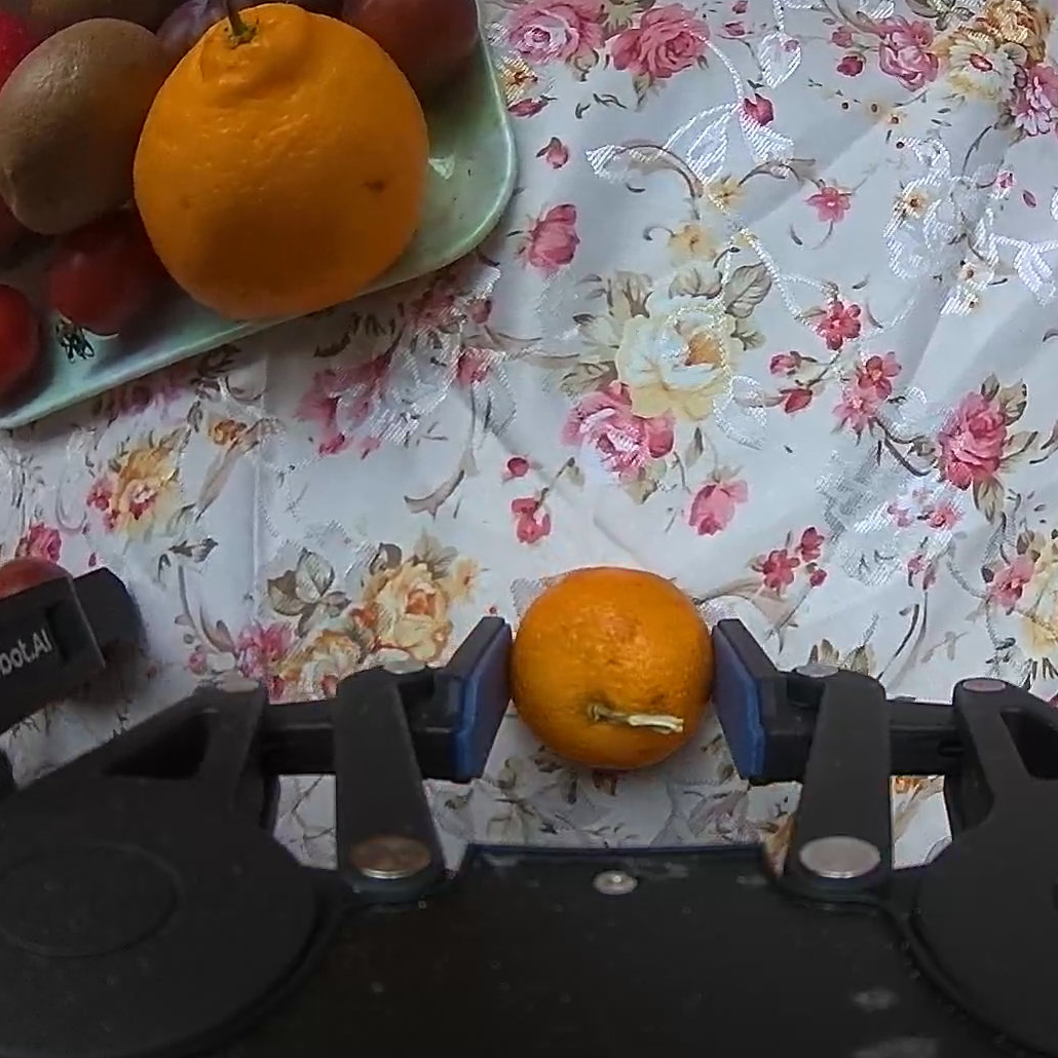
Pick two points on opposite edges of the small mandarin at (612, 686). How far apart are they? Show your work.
Actual size ≈ 3.6 cm
Edge pixels: (612, 566), (612, 770)
Size in pixels = 770 - 566 = 204 px
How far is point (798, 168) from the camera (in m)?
0.184
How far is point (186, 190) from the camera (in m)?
0.120
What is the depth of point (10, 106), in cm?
11.4
